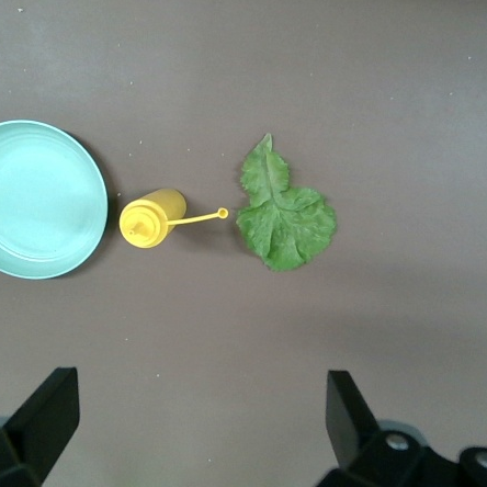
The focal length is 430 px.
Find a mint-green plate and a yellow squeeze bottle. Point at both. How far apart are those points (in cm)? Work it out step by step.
Mint-green plate: pixel (27, 195), depth ≈ 54.0 cm
Yellow squeeze bottle: pixel (149, 217), depth ≈ 39.4 cm
Offset in the image plane ≈ 18.8 cm
Depth offset = 54.0 − 39.4 = 14.6 cm
Straight-line distance = √(offset in the image plane² + depth offset²) = √(18.8² + 14.6²) = 23.8 cm
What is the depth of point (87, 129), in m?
0.53
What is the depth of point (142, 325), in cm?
57.5
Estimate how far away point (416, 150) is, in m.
0.53
